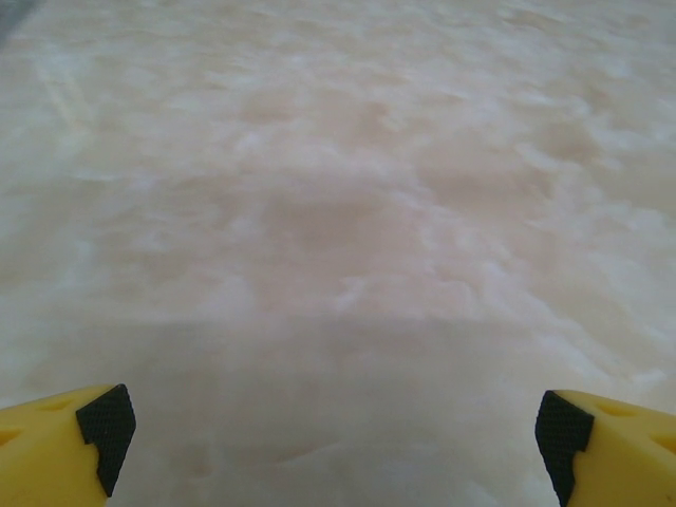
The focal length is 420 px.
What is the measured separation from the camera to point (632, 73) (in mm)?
279

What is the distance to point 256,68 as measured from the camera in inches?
10.43

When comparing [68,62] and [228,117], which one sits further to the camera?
[68,62]

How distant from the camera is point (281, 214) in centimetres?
19.5

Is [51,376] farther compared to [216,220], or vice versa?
[216,220]

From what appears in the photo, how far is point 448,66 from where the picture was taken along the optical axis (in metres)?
0.275

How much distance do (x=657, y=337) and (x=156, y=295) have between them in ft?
0.669

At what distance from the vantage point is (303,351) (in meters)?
0.157

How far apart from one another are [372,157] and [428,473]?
0.494ft

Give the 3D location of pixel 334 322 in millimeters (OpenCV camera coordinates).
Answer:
(1, 26, 165)

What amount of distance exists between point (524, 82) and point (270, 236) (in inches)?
7.90

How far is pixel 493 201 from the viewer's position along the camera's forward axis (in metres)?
0.206

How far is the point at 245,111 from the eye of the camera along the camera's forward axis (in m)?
0.239

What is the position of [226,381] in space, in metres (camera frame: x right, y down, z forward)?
(-0.038, 0.045, 0.150)

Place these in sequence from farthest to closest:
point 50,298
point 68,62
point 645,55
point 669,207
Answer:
point 645,55 > point 68,62 > point 669,207 > point 50,298

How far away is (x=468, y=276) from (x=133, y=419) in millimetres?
138

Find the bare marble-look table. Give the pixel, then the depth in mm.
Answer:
(338, 211), 198 mm

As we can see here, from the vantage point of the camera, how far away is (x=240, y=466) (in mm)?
134
